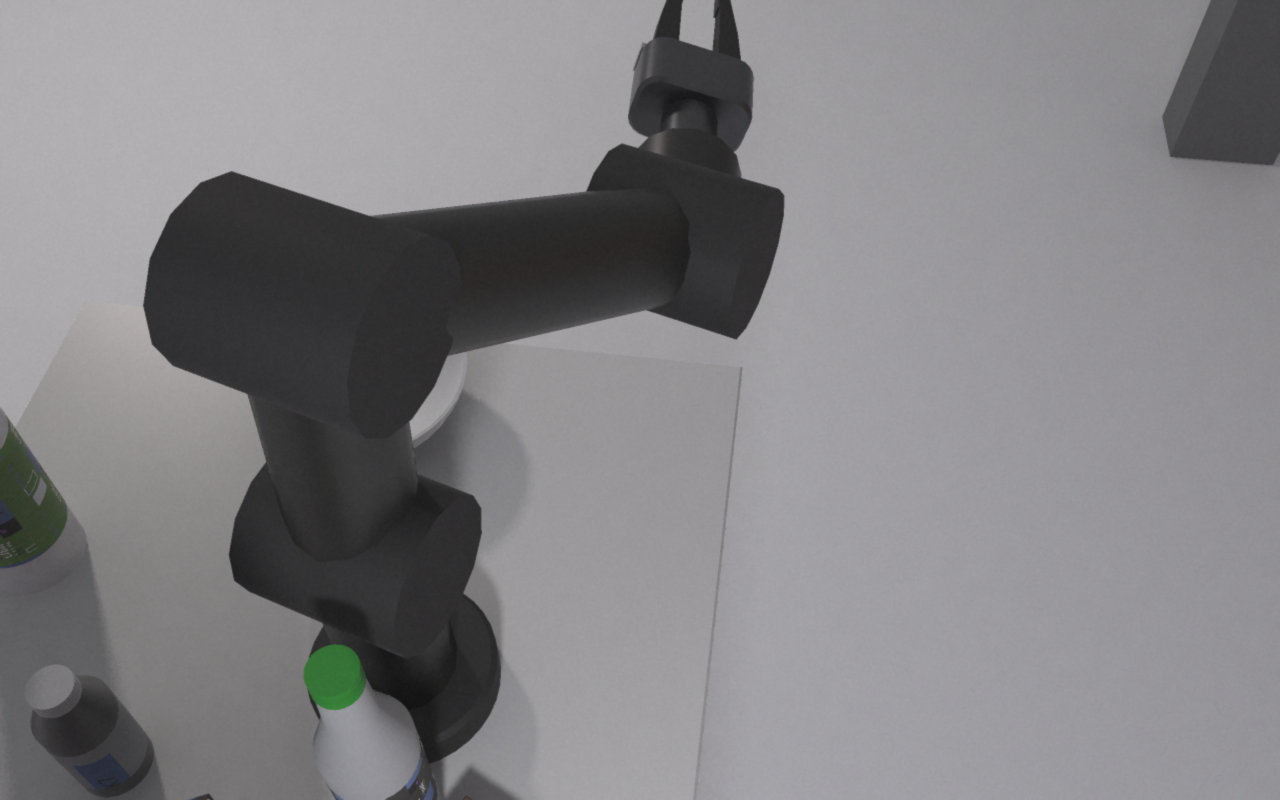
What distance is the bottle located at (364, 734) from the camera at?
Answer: 2.3 feet
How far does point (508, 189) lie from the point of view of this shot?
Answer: 7.2 feet
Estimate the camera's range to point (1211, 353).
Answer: 6.4 feet
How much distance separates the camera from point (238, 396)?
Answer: 3.5 feet
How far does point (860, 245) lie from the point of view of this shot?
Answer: 6.9 feet
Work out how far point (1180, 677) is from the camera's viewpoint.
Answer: 5.3 feet
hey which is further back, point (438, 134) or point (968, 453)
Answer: point (438, 134)
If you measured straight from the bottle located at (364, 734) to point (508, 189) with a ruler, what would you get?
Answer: 5.3 feet
